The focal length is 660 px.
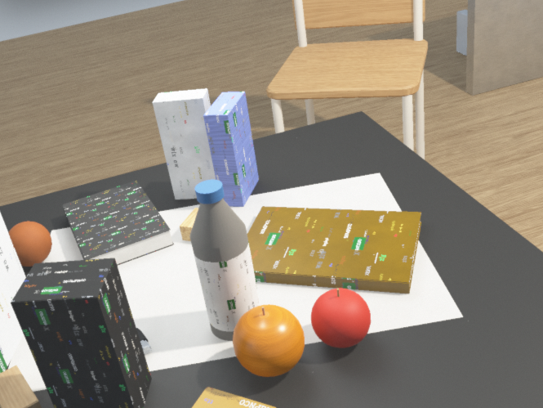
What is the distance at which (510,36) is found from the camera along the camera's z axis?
2749 mm

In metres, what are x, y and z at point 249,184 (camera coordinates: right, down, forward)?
(-0.036, -0.032, 1.058)

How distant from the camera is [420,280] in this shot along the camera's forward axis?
0.826 meters

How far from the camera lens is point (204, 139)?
101.9cm

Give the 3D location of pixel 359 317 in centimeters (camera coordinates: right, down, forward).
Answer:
(9.4, 12.2, 71.2)

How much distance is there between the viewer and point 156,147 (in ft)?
9.217

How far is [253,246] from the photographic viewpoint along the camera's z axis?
0.907 meters

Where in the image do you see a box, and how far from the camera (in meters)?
(232, 146), 0.981 meters

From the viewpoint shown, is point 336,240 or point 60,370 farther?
point 336,240

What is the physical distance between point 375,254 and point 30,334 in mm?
436

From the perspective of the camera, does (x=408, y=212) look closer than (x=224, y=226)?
No

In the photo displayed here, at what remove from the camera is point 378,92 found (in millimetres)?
1840

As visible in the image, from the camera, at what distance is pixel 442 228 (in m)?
0.917

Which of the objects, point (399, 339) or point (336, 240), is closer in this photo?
point (399, 339)

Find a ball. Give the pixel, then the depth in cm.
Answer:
[30, 243], 92.8 cm

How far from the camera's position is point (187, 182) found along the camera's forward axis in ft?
3.491

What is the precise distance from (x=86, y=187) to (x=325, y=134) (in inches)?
17.59

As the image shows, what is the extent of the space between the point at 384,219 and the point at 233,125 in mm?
260

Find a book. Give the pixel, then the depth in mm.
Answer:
(335,248), 879 mm

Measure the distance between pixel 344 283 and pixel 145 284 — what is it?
0.271 m
